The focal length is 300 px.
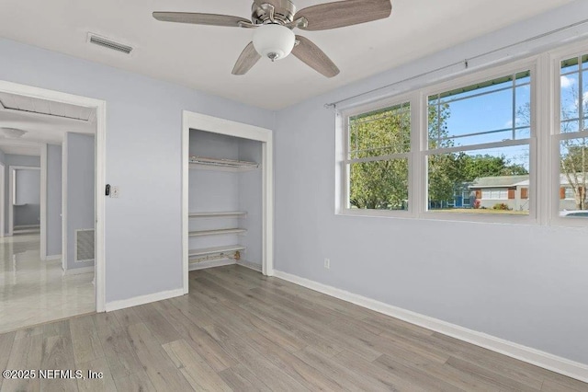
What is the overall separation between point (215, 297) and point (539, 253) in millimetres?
3169

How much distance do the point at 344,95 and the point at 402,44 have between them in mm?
1041

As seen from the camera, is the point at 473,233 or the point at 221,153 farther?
the point at 221,153

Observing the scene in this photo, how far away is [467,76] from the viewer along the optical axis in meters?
2.64

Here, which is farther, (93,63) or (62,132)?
(62,132)

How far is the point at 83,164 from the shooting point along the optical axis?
477 centimetres

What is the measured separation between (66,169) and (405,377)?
530cm

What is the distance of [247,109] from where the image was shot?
432 centimetres

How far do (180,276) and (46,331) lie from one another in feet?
4.29

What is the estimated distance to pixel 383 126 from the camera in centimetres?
334

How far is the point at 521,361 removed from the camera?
2215 millimetres

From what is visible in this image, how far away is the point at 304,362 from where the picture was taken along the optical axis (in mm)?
2207

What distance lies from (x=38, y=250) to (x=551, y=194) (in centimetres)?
853

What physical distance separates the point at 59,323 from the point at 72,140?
310 cm

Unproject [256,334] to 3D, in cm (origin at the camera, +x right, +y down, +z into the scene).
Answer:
(-33, 123, 263)

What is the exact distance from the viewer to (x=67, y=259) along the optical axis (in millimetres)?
4566

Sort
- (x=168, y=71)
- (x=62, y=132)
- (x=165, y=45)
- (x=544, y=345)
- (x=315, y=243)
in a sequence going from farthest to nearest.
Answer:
(x=62, y=132)
(x=315, y=243)
(x=168, y=71)
(x=165, y=45)
(x=544, y=345)

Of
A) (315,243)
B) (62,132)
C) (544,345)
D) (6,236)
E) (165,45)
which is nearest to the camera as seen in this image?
(544,345)

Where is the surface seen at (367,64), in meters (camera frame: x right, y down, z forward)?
(0.75, -1.34, 3.03)

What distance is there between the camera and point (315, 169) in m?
3.94

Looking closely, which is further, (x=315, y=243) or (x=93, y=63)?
(x=315, y=243)

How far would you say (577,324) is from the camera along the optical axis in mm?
2021

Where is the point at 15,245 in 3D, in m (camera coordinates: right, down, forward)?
(-6.52, 1.15, 6.93)
